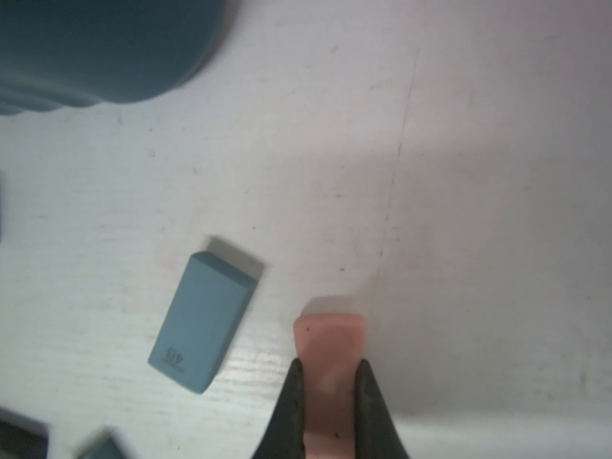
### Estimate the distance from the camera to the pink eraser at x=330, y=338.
8.7 centimeters

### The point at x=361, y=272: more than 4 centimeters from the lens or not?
yes

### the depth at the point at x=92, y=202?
10.9 centimeters

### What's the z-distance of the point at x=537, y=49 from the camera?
7.5 centimeters

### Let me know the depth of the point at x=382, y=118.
8.6 centimeters

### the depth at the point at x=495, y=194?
8.2 centimeters

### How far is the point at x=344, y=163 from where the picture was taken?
9.0 centimeters

